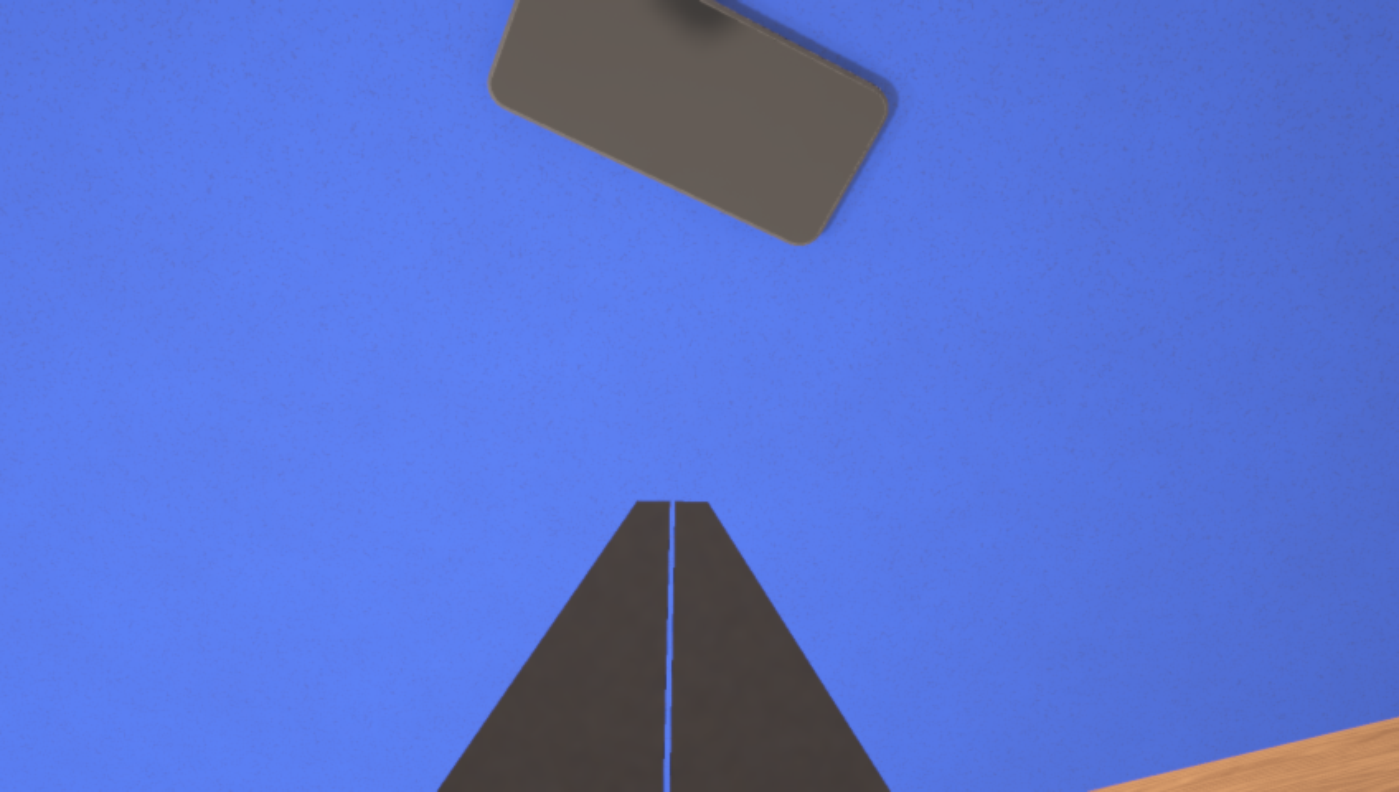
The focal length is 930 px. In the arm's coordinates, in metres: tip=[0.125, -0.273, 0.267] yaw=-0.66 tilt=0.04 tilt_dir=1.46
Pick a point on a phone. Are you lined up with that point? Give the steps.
Phone: at (693, 103)
Spot straight below the gripper: (697, 88)
Error right in the image ≈ -0.001 m
Error up in the image ≈ -0.006 m
Image right, in the arm's axes = (cos(yaw), sin(yaw)) = (cos(-0.66), sin(-0.66)) = (0.790, -0.613)
Image up, in the arm's axes = (-sin(yaw), cos(yaw)) = (0.613, 0.790)
Move = error right × image right + error up × image up = -0.001 × (0.790, -0.613) + (-0.006) × (0.613, 0.790) = (-0.004, -0.004) m
New position = tip + move = (0.125, -0.273) + (-0.004, -0.004) = (0.121, -0.277) m
Length of the move = √((-0.004)² + (-0.004)²) = 0.006 m
Lined up (within 0.02 m)? 0.006 < 0.02, so yes
